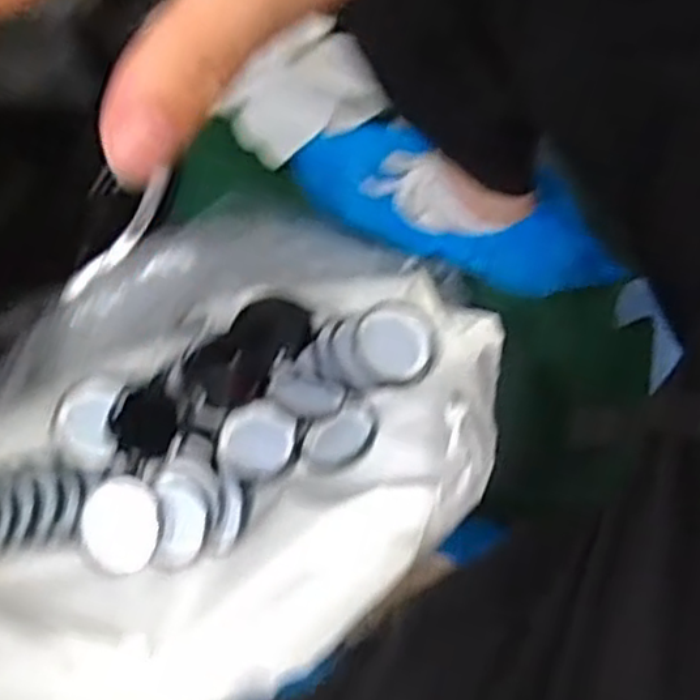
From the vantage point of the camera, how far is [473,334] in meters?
0.707

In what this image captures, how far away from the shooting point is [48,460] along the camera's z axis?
2.350ft

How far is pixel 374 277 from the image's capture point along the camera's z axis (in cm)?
72.1

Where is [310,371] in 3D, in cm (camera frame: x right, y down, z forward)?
(-3.0, 1.7, 71.2)

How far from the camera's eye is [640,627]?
397 mm

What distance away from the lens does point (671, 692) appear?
385mm

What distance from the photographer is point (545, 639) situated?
399 mm

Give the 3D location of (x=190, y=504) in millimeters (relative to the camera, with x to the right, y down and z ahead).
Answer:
(-120, 117, 684)

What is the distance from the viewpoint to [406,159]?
687 millimetres

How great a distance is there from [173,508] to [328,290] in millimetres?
210

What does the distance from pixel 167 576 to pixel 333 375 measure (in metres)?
0.198

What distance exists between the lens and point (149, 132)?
0.179 m

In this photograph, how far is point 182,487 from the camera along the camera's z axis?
0.686 metres

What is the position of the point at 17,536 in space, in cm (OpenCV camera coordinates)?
(-25.1, 14.1, 69.2)
